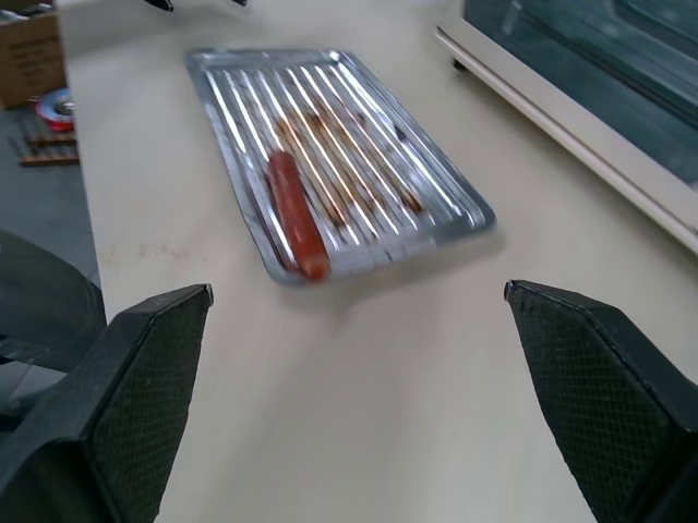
how far away is the point at (656, 203) from the camera in this shot
(Unit: mm) -> 278 millimeters
Figure out the depth difference between the point at (182, 191) and the closer point at (613, 502)
(Unit: mm) -> 202 millimeters
how far between the point at (182, 191) and the point at (510, 233)
(Unit: mm) -> 211 millimeters
Camera distance of the point at (510, 233)? (Unit: mm) -> 278 millimeters
Looking at this photo, what's the depth of the point at (243, 20)? (Unit: mm) -> 422 millimeters
How far is the point at (479, 116) located from the point at (243, 20)? (Unit: mm) -> 250 millimeters
The point at (479, 116) is how far from the camera? (Unit: mm) -> 363 millimeters
Is the point at (193, 201) less than 600 millimeters out from the lens? -> yes
